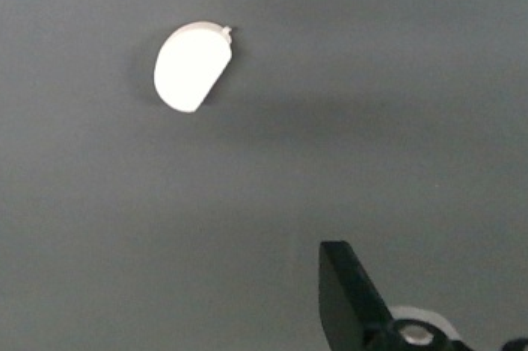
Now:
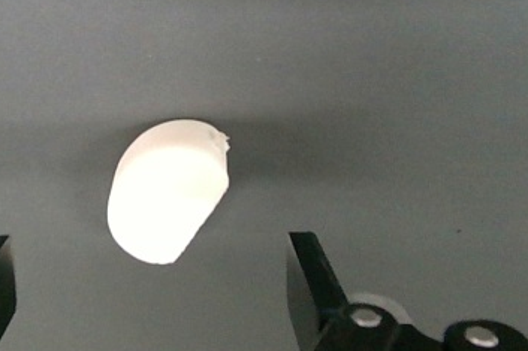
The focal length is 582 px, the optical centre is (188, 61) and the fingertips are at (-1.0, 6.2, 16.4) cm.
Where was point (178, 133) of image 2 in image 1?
[202, 26]
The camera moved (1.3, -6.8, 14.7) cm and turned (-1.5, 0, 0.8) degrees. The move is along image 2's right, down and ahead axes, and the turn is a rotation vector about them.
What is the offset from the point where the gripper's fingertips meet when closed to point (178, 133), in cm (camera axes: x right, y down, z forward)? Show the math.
Match in image 1: (202, 26)
Lens distortion: small
Without the rotation = (202, 26) rotated by (1.5, 0, -0.8) degrees = (201, 10)
Disparity in y = 10 - 133 = -123 px
Pixels from centre = 10 - 61 = -51 px
Depth = (focal length × move down - pixels from centre × move ahead) / disparity = (582 × (-6.8) - (-51) × 14.7) / (-123) = (-3957.6 - (-749.7)) / (-123) = -3207.9 / (-123) = 26.1 cm
Right of the camera = (x - centre x) × depth / focal length = (178 - 188) × 26.1 / 582 = -0.4 cm
Down from the camera = (y - centre y) × depth / focal length = (133 - 61) × 26.1 / 582 = 3.2 cm
Offset = (right, down, depth) - fingertips = (-0.4, 3.2, 26.1) - (-1.0, 6.2, 16.4) = (0.6, -3.0, 9.7) cm
Between the fingers? no
